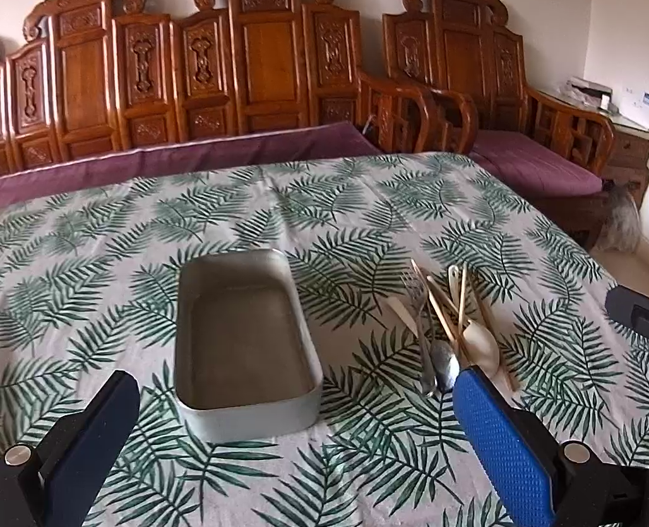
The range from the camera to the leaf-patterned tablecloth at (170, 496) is 25.1 cm.
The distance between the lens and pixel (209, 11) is 113.6 cm.
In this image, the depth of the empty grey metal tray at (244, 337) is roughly 39.7 cm.
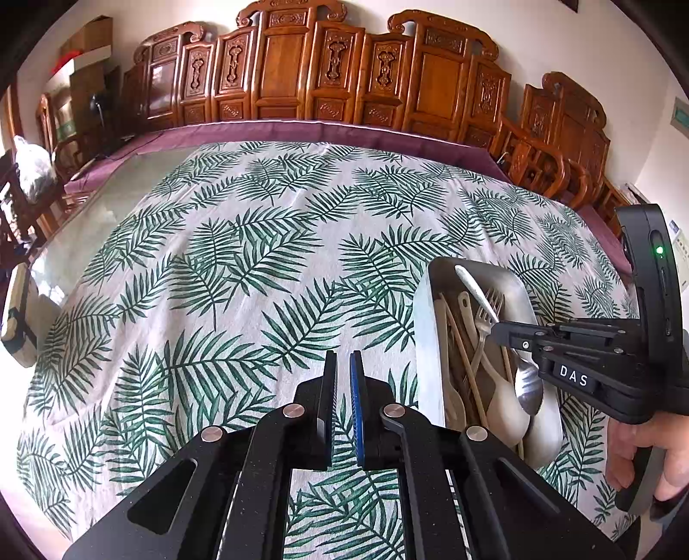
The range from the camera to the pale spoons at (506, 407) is 18.5 cm.
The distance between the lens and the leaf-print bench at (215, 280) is 27.2 cm.
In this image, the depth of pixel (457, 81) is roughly 81.2 cm.
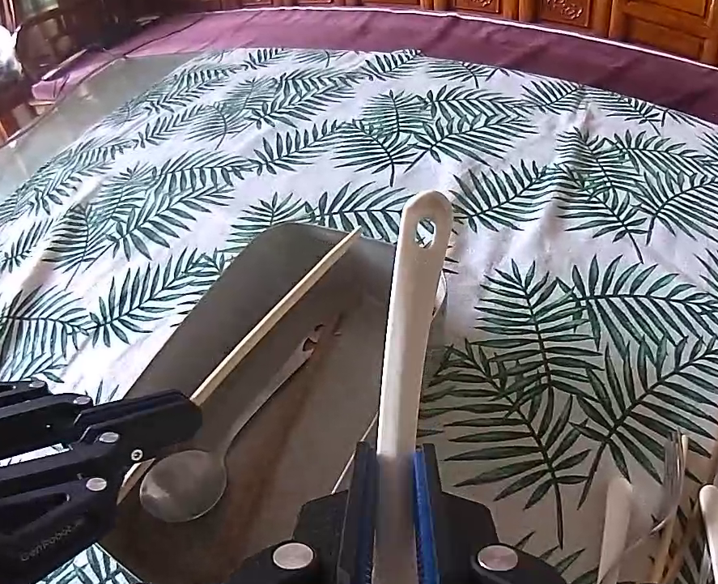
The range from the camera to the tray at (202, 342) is 26.9 cm.
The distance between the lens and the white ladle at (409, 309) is 13.6 cm.
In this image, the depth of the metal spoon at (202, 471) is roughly 24.3 cm.
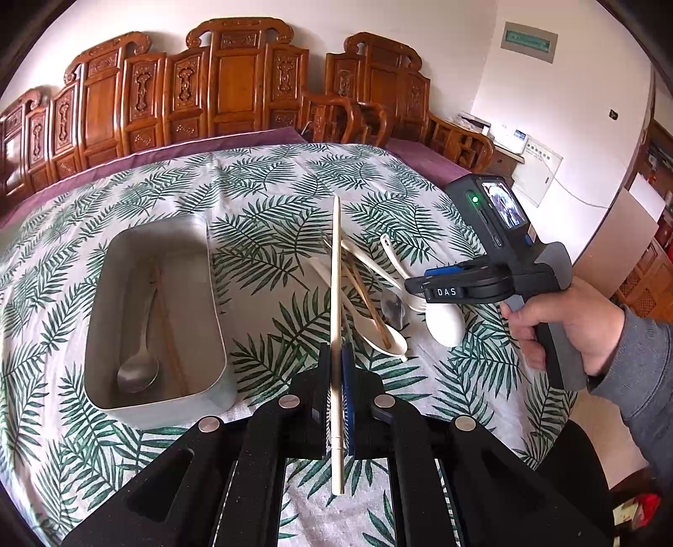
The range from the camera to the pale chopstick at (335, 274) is 16.4 cm.
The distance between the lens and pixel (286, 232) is 33.8 cm.
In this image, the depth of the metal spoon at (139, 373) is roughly 15.6 cm.
